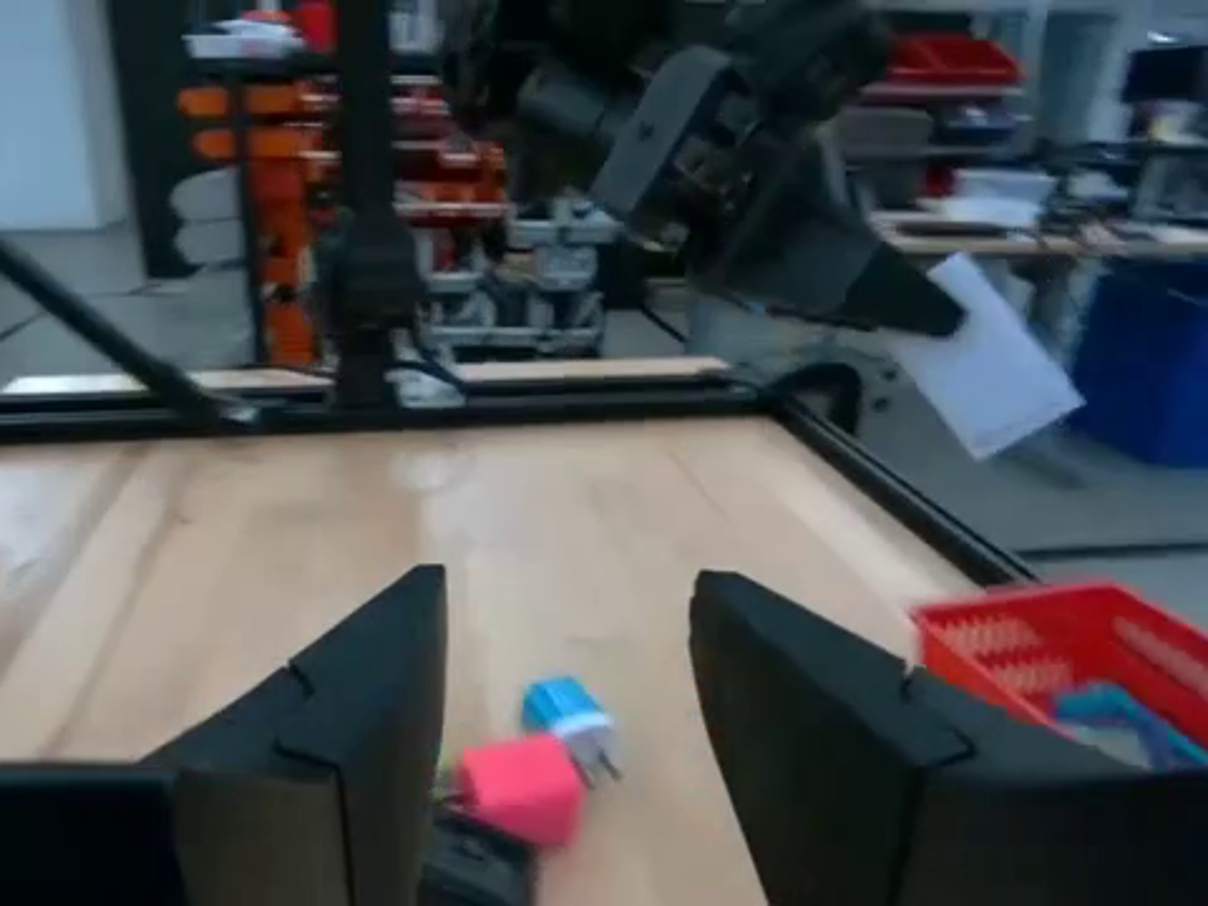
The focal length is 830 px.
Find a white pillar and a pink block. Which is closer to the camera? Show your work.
White pillar: pixel (33, 61), depth ≈ 412.9 cm
Pink block: pixel (519, 778), depth ≈ 29.6 cm
Compare the depths: 29.6 < 412.9
Closer to the camera: pink block
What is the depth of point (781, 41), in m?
0.26
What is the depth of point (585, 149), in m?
0.28
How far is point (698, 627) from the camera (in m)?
0.10
